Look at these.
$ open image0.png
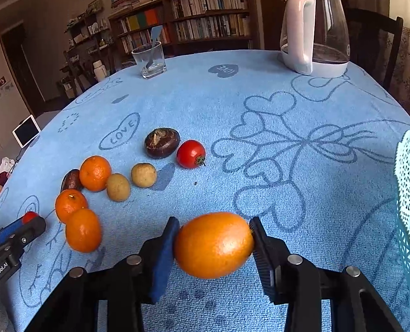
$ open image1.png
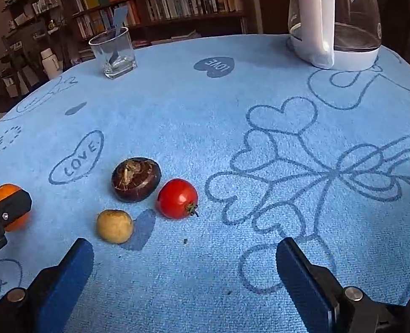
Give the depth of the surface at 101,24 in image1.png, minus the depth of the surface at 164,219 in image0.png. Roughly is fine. 177 cm
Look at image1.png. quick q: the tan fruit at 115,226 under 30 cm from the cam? yes
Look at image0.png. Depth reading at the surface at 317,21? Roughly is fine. 25 cm
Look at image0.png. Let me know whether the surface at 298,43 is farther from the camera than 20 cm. yes
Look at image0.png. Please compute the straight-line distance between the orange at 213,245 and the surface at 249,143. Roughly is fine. 14 cm
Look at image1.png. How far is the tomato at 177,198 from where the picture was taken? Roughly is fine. 17 cm
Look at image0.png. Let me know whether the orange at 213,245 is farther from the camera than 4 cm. yes
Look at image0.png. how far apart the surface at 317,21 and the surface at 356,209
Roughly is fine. 33 cm
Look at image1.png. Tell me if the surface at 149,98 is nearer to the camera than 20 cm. no
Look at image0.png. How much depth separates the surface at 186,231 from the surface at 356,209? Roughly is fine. 3 cm
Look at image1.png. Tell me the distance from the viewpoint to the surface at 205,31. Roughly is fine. 178 cm
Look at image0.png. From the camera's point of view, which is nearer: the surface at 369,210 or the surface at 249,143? the surface at 369,210
